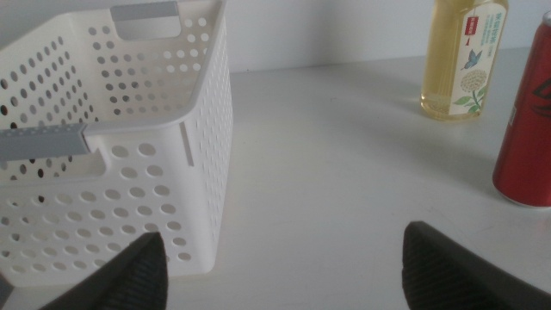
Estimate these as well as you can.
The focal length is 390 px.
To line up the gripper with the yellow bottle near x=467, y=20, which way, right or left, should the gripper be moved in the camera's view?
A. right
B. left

A.

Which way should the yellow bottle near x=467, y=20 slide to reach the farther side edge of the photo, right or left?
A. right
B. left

B.

